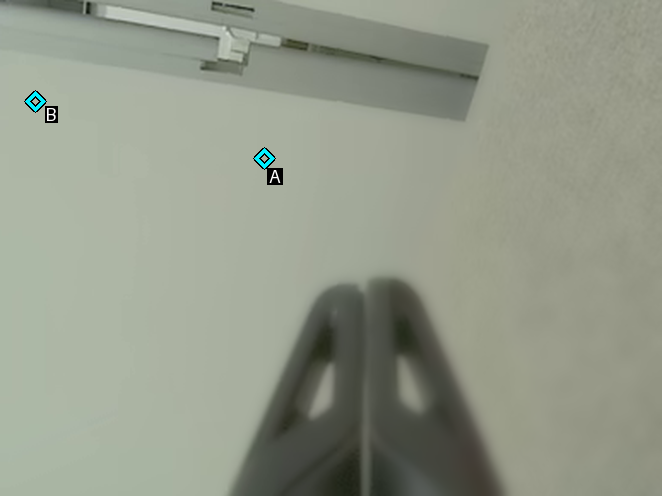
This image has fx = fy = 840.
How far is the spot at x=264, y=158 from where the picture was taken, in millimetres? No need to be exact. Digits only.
780

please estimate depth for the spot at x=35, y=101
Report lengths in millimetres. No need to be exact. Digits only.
732

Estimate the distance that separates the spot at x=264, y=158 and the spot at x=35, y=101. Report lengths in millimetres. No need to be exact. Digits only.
206

